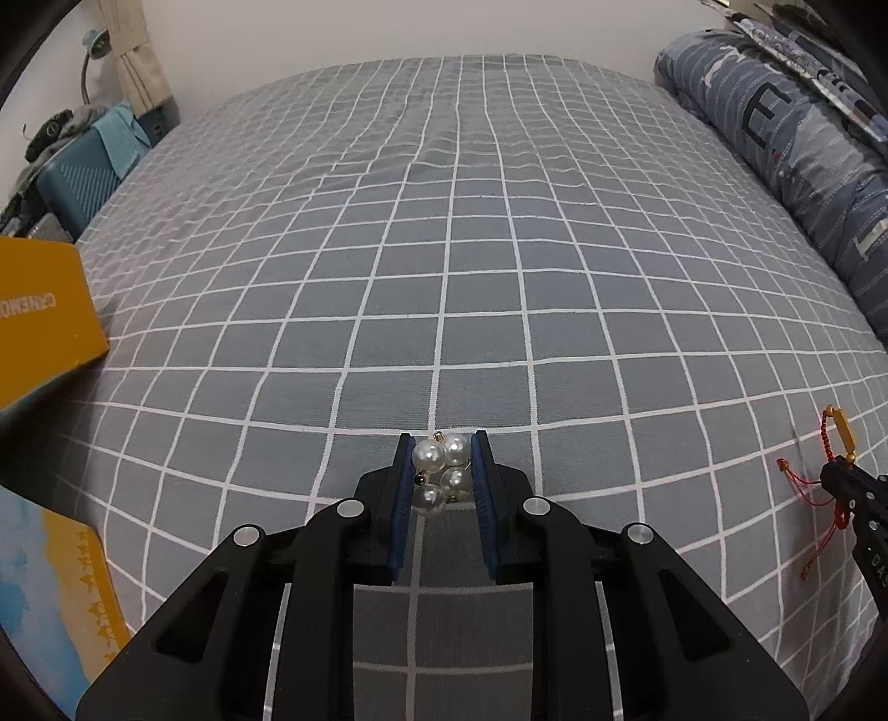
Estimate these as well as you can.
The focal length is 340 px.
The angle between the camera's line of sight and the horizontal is 54°.
